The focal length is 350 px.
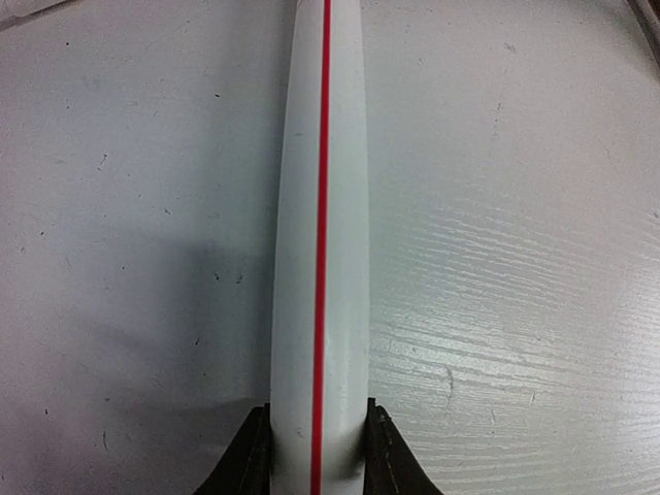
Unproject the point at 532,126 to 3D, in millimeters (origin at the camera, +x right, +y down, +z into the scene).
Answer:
(89, -48, 123)

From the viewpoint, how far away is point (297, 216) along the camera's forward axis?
0.319 ft

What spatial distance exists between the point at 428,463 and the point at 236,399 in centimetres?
6.3

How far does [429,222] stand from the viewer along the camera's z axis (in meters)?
0.112

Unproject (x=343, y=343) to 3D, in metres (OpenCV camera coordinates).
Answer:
(0.006, 0.026, 0.086)

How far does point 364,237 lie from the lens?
3.88 inches

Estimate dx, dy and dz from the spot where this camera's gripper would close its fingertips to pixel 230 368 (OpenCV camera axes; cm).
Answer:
(-2.8, -1.3, 0.7)

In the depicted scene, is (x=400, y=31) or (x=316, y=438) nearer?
(x=316, y=438)

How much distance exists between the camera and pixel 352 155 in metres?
0.104

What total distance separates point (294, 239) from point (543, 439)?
4.31 inches

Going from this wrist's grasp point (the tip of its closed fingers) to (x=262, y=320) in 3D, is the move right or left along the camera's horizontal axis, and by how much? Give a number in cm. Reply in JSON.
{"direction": "left", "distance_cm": 1.8}

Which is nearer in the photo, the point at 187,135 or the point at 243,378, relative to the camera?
the point at 243,378

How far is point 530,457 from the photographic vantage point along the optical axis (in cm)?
9.0

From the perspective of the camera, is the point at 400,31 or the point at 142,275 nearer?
the point at 142,275

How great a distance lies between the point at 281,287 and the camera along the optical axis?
93mm

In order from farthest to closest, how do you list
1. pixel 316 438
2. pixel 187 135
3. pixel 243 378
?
1. pixel 187 135
2. pixel 243 378
3. pixel 316 438

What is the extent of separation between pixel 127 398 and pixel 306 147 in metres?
0.101

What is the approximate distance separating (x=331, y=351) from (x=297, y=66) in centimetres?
9.8

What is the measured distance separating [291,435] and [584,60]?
21.9cm

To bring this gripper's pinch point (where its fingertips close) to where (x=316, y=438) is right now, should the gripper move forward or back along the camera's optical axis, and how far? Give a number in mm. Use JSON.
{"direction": "back", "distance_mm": 18}

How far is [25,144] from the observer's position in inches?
4.94

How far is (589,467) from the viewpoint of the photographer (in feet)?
0.284

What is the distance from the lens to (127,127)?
12.5 centimetres

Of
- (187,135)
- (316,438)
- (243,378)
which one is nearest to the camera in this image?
(316,438)

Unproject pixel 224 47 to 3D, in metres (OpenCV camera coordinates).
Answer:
(-0.043, -0.085, 0.135)

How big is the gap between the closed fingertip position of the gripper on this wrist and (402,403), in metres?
0.025

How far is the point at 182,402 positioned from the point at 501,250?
117 millimetres
